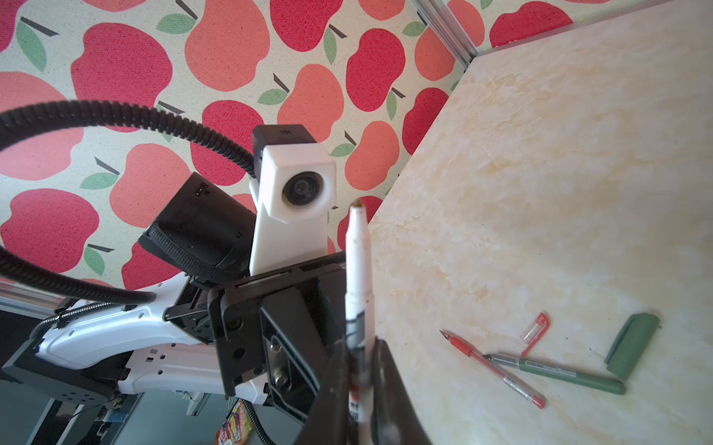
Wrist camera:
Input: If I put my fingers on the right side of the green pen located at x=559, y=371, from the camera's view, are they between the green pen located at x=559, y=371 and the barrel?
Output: no
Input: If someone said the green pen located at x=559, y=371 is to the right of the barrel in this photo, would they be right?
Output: yes
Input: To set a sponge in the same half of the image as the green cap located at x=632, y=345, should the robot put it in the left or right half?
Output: right
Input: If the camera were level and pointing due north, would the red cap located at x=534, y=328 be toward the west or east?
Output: east
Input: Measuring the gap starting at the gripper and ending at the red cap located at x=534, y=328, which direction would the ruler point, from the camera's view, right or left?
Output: right
